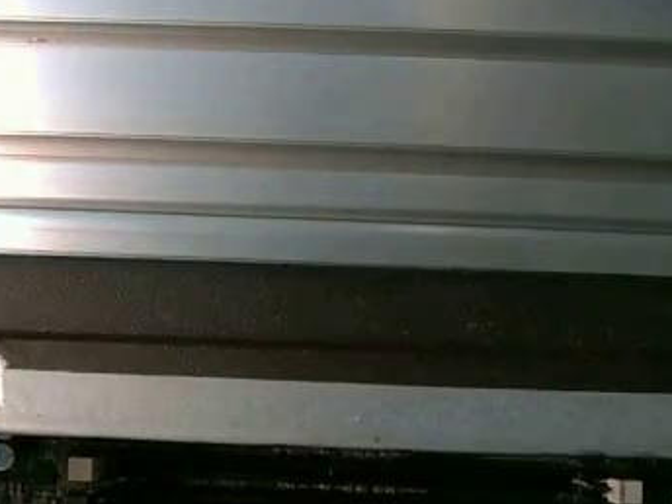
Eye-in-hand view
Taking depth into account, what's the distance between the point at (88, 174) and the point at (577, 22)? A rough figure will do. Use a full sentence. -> In the real scene, the point at (88, 174) and the point at (577, 22) are separated by 7 in, point to point.
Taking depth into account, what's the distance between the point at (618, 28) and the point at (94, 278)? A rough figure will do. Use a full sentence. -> In the real scene, the point at (618, 28) and the point at (94, 278) are separated by 9 in, point to point.
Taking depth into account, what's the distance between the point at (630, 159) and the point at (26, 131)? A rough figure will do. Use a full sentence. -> In the real scene, the point at (630, 159) and the point at (26, 131) are separated by 8 in, point to point.
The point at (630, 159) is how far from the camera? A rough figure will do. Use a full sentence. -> Looking through the camera, the point at (630, 159) is about 10 in away.
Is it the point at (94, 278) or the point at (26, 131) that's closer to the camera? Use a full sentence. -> Of the point at (94, 278) and the point at (26, 131), the camera is closer to the point at (94, 278).
